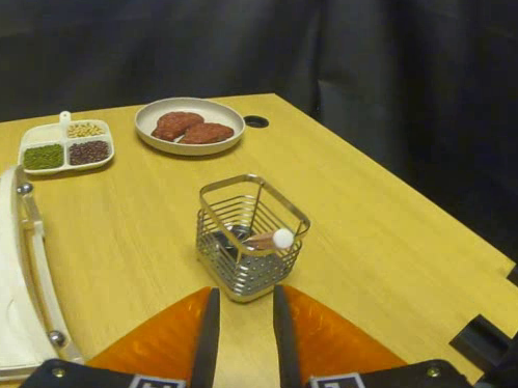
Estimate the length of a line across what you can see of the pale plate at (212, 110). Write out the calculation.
Physical size ≈ 20.0 cm
Opposite edges: (136, 127), (245, 127)
Size in the image = 245 − 136 = 109 px
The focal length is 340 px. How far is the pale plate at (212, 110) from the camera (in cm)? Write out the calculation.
Depth = focal length × physical size / size in the image = 340 × 20.0 / 109 = 62.4 cm
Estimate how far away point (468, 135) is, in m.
0.732
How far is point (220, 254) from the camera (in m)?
0.305
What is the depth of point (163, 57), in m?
0.817
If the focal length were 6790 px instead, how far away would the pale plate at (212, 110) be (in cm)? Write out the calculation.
Depth = focal length × physical size / size in the image = 6790 × 20.0 / 109 = 1245.9 cm
